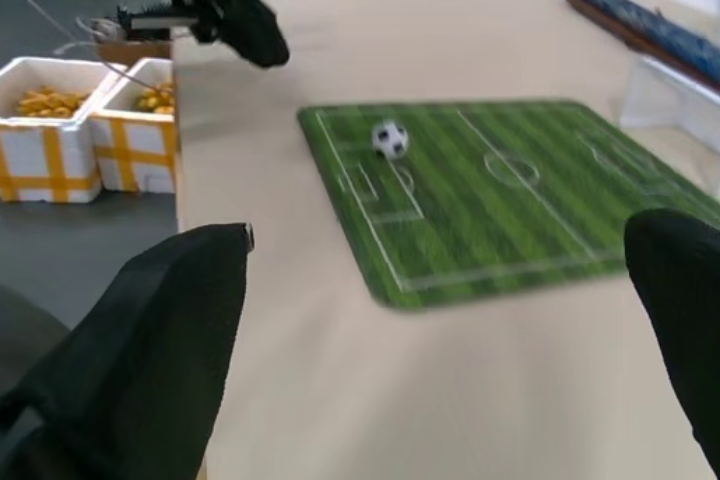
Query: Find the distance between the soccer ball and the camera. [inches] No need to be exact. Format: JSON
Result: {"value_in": 13}
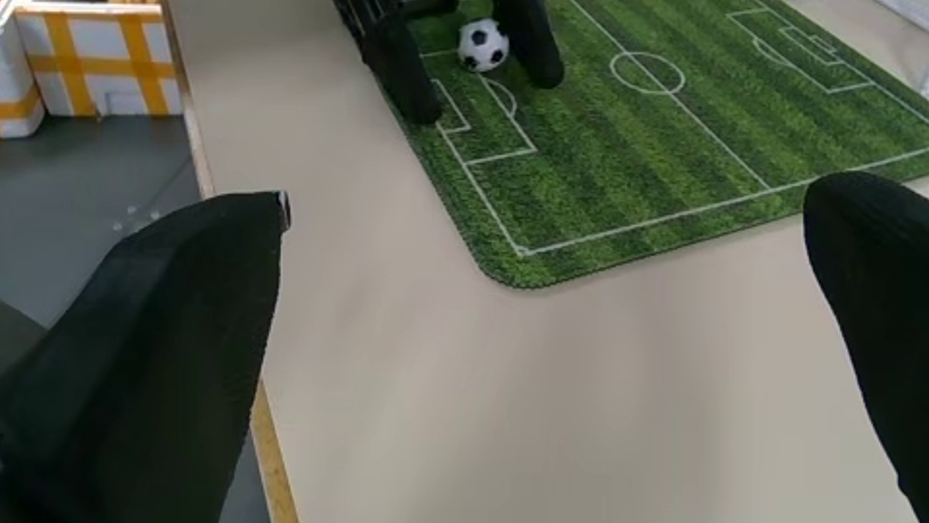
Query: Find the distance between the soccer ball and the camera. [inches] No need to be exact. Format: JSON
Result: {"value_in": 13}
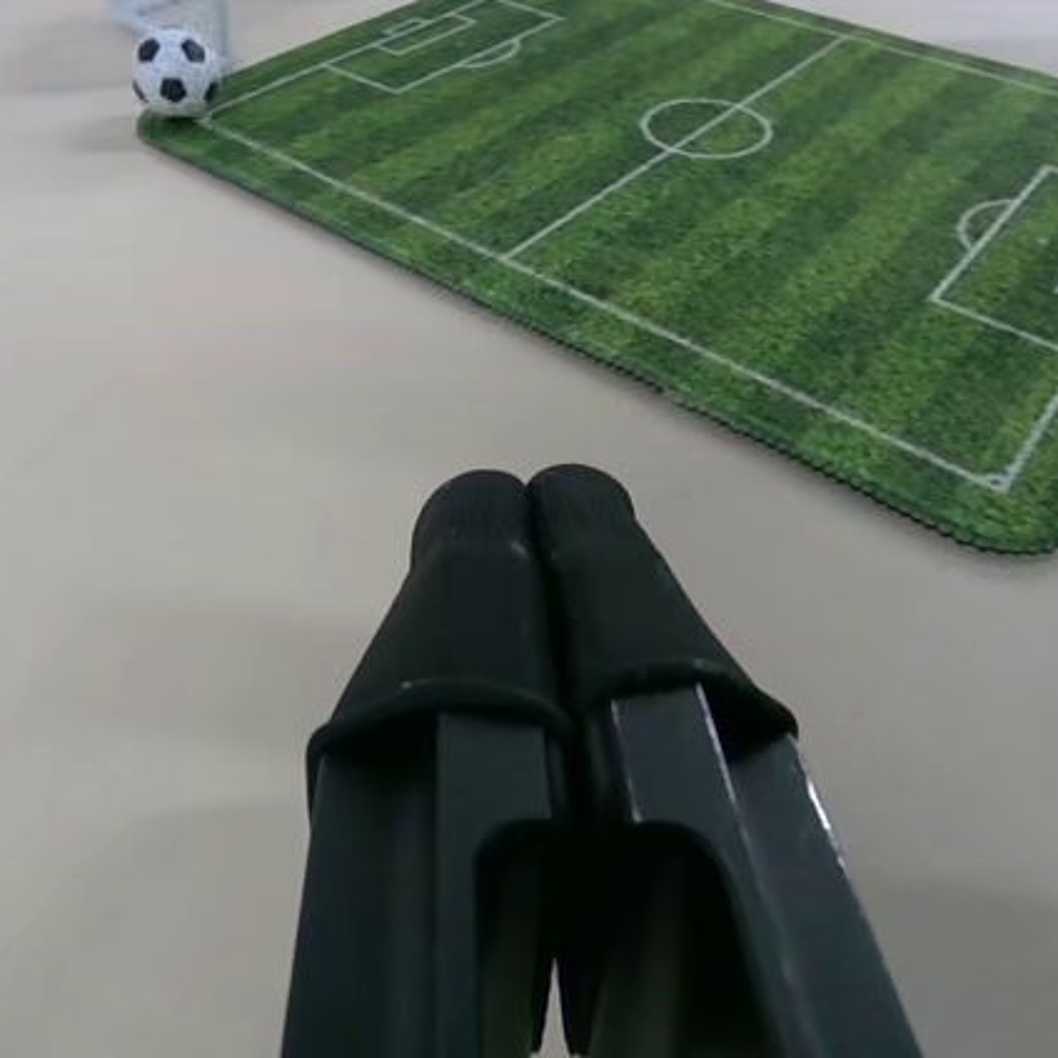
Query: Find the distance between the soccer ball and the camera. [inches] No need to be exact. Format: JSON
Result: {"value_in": 10}
